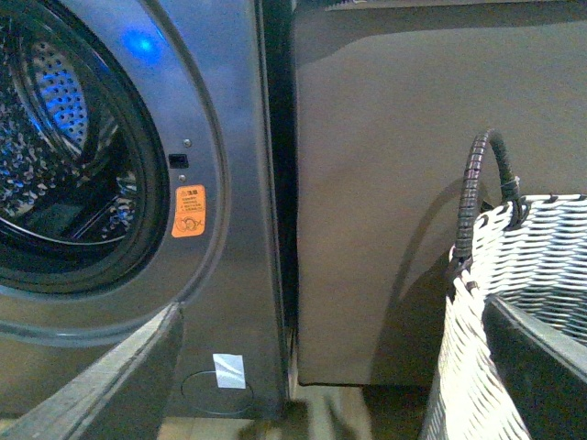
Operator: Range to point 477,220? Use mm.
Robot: about 302 millimeters
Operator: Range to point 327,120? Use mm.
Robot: about 350 millimeters
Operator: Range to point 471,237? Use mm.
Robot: about 242 millimeters
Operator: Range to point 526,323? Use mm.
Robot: about 84 millimeters
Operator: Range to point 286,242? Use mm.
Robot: about 432 millimeters
